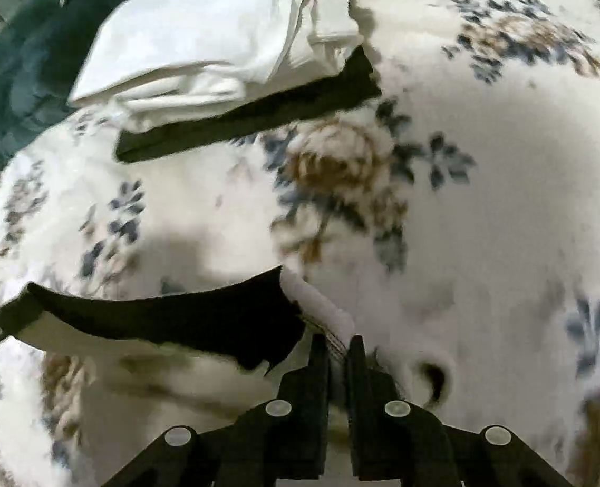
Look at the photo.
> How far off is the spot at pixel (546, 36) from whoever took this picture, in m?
0.142
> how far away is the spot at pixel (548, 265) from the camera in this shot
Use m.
0.121
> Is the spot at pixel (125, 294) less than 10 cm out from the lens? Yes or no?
no
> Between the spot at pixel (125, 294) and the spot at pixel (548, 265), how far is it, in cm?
23.7
